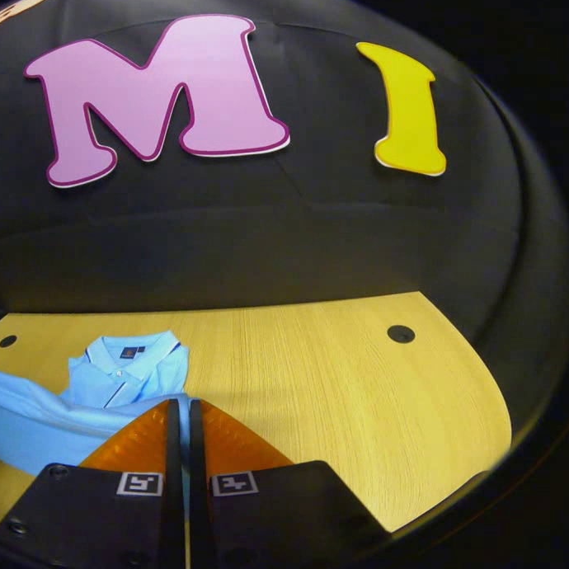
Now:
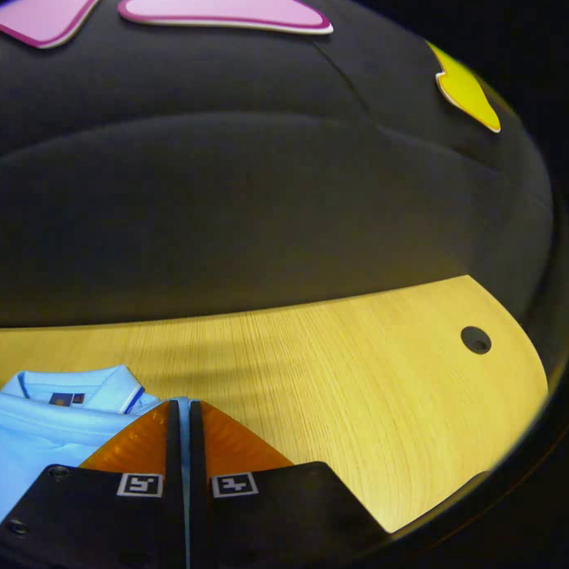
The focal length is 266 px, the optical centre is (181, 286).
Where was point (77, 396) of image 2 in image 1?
[141, 348]
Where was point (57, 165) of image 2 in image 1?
[150, 225]
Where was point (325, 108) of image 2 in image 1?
[277, 200]
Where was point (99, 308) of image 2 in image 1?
[158, 299]
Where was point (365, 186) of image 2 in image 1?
[303, 237]
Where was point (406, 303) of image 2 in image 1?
[348, 306]
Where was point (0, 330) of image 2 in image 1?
[81, 313]
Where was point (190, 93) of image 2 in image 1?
[213, 198]
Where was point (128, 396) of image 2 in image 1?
[169, 348]
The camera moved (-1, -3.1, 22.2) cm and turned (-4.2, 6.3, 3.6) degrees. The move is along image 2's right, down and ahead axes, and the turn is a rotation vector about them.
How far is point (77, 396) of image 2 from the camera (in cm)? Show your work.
In image 1: (141, 348)
Lens distortion: too large to triangulate
Estimated depth ≈ 24.2 cm
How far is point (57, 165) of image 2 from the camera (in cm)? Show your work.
In image 1: (150, 225)
Lens distortion: too large to triangulate
Estimated depth ≈ 15.5 cm
